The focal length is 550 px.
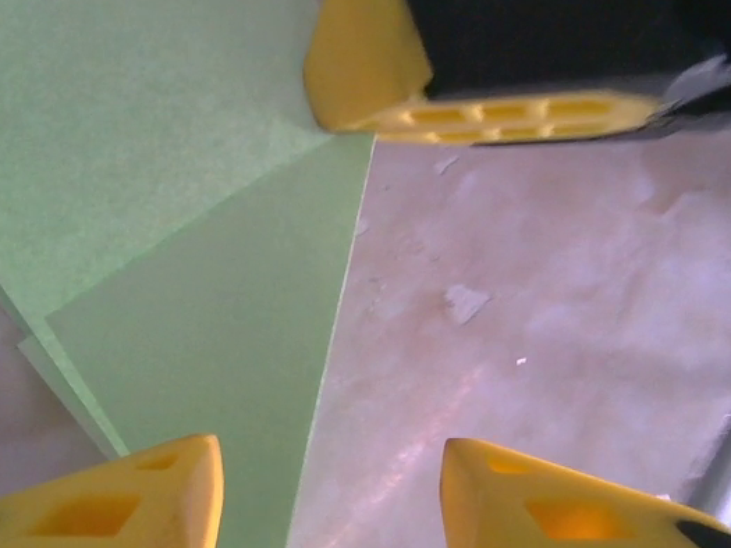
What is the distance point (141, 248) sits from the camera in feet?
0.478

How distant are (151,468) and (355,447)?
8.8 centimetres

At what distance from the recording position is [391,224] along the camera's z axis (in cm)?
17.7

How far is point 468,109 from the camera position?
9.0 centimetres

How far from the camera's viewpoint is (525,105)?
0.283 ft

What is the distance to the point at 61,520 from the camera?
0.221ft

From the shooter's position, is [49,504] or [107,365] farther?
[107,365]

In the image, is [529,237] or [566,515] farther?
[529,237]

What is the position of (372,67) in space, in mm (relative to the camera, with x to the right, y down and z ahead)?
(1, -36, 95)

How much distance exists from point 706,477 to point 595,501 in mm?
161

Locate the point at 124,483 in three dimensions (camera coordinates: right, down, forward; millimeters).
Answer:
(-32, 28, 71)

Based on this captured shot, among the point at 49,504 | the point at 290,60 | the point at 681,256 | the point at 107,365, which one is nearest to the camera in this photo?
the point at 49,504

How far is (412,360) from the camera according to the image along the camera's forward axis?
170mm

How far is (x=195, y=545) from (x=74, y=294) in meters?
0.082

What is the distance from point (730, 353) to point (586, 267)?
6.9 centimetres

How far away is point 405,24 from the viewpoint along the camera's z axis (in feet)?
0.280

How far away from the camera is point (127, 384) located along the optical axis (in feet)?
0.434

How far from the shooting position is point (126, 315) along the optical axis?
0.446 ft

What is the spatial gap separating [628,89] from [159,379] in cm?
11.9

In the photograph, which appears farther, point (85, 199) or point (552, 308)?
point (552, 308)

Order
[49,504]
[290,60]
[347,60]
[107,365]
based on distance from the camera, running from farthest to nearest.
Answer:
[290,60] > [107,365] > [347,60] > [49,504]

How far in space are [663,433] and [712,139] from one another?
0.125m

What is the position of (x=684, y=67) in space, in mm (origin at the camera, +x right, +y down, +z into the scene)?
(40, -26, 71)
